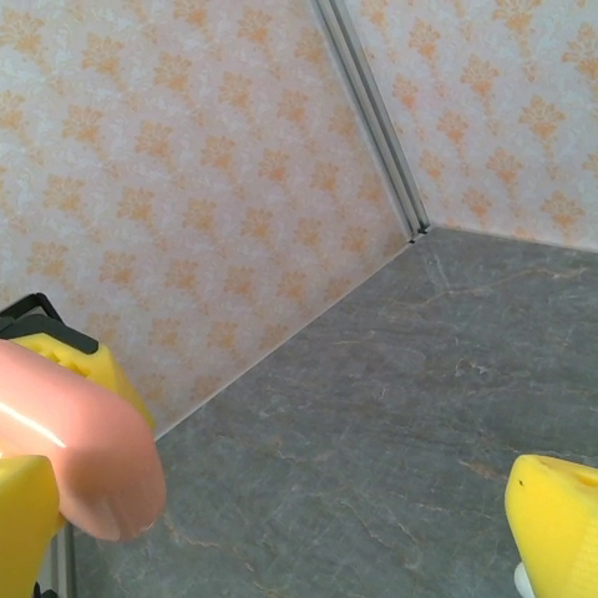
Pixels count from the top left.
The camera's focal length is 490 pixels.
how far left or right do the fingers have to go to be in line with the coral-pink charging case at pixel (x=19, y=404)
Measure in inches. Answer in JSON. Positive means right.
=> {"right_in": -2.3}
